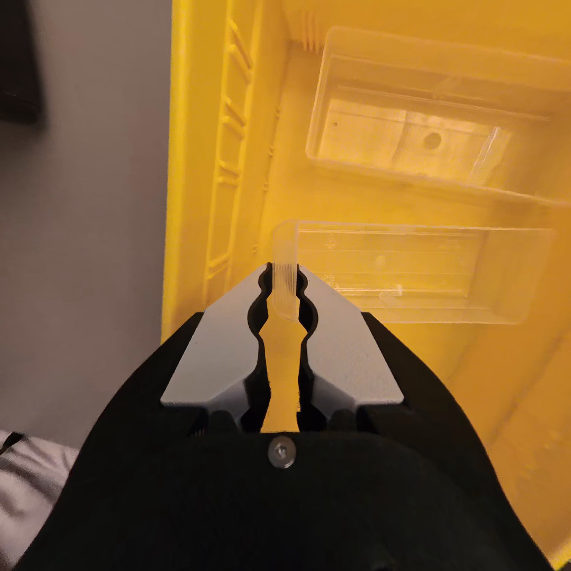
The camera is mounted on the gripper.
pixel (361, 56) distance from viewpoint	6 inches.
farther of pixel (150, 145) and pixel (39, 479)	Pixel (39, 479).
camera proximity pixel (90, 249) vs pixel (217, 31)	Pixel (217, 31).
point-to-point distance pixel (361, 56)–the yellow bin at pixel (197, 160)	5 inches.
the yellow bin at pixel (197, 160) depth value	4 inches.
range delta pixel (100, 385) minus pixel (175, 21)	8 inches.
